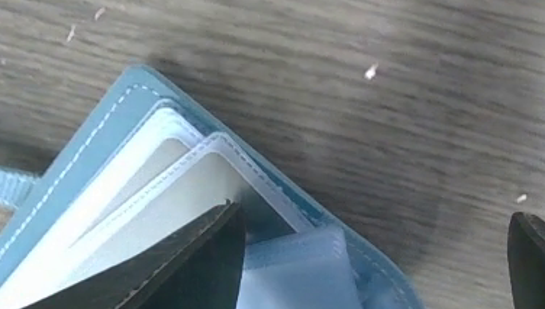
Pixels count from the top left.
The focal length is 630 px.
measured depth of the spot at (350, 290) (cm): 14
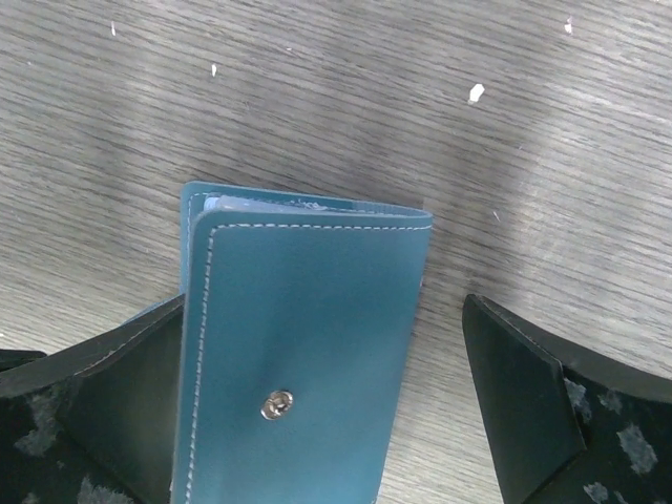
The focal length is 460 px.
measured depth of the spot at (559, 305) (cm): 15
